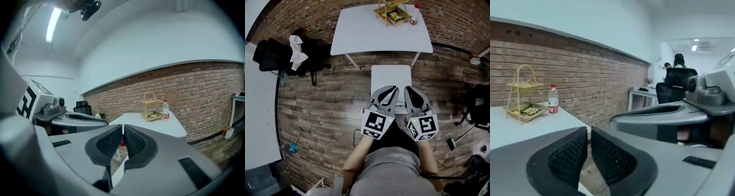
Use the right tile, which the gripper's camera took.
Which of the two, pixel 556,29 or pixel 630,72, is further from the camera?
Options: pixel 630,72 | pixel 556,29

pixel 630,72

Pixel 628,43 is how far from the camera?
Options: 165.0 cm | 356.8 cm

165.0 cm

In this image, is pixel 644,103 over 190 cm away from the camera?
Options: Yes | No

Yes

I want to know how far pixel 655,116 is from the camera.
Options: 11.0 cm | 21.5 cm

11.0 cm

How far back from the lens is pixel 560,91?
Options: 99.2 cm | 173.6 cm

99.2 cm

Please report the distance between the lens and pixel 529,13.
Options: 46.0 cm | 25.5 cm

46.0 cm

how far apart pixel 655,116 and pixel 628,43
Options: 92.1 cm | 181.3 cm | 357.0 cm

181.3 cm

